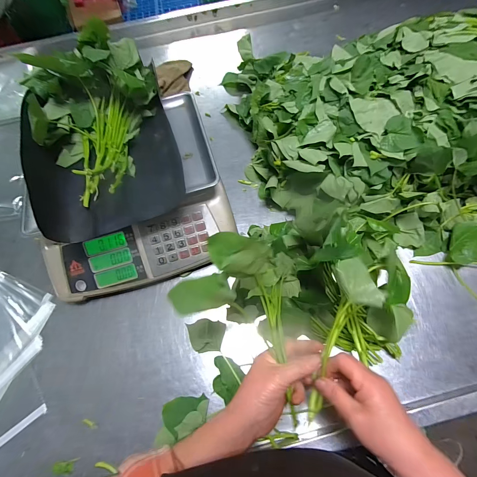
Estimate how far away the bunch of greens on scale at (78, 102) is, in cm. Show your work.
Opposite edges: (33, 55), (113, 193)
Physical size ≈ 26.2 cm
Size in the image = √((113 − 33)² + (193 − 55)²) = 160 px
Focal length ≈ 270 px
Distance = focal length × physical size / size in the image = 270 × 26.2 / 160 = 44.2 cm
